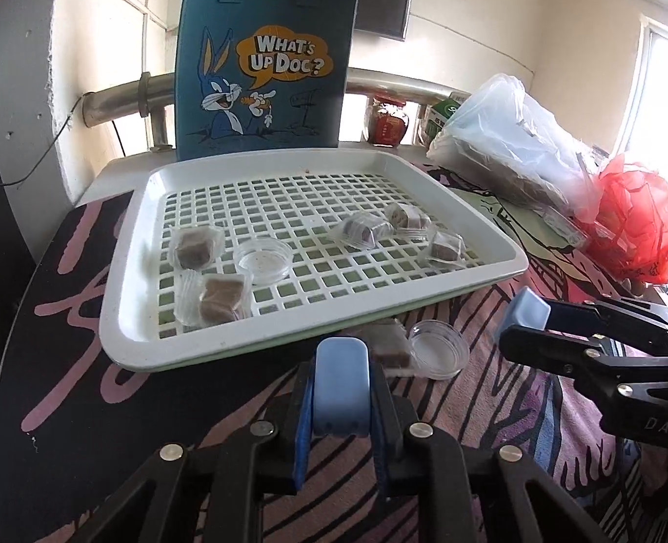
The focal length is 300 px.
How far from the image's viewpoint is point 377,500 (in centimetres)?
10.8

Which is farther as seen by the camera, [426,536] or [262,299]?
[262,299]

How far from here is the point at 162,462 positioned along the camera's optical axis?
2.27 inches

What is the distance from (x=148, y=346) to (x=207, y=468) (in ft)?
0.25

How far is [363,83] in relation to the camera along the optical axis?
19.92 inches

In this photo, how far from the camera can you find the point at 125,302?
140 mm

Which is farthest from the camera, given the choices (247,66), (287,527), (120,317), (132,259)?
(247,66)

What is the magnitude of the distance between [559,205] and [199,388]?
523 millimetres

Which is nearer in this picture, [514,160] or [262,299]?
[262,299]

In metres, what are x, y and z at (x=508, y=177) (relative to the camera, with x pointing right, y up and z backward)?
(0.275, 0.154, -0.401)

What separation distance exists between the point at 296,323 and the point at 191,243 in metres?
0.10

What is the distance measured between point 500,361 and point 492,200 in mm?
307

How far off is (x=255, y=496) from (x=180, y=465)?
0.02 m

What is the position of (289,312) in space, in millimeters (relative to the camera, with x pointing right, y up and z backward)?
(-22, -20, -144)

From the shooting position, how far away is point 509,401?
0.15 m

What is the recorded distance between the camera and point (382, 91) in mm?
526

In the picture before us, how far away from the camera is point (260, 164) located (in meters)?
0.32

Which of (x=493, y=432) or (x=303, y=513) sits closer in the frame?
(x=303, y=513)

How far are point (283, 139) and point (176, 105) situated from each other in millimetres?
175

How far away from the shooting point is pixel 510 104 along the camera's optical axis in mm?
353

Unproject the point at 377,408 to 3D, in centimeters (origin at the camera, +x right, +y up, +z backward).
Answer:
(1.4, -4.3, -8.7)

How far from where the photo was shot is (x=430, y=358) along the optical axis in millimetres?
174

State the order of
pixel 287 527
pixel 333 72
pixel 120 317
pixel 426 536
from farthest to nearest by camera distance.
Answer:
pixel 333 72
pixel 120 317
pixel 287 527
pixel 426 536
